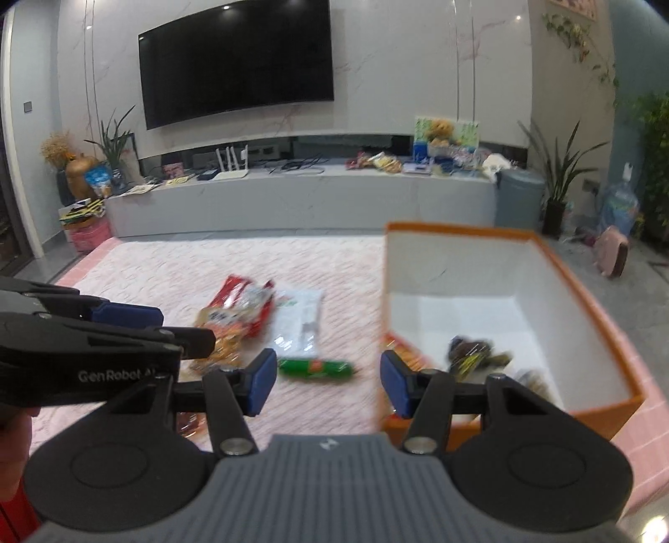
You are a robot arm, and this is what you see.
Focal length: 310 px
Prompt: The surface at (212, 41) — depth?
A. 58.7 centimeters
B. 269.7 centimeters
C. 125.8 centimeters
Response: C

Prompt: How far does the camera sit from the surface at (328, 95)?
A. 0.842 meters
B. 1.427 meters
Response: B

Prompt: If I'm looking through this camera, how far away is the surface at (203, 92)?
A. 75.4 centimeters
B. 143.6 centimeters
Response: B

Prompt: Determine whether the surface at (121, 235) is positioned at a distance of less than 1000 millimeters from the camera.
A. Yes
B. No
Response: B

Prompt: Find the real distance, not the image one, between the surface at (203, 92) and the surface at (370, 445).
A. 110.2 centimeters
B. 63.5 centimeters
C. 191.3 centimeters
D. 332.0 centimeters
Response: C

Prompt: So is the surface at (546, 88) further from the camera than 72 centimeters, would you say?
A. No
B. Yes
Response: B

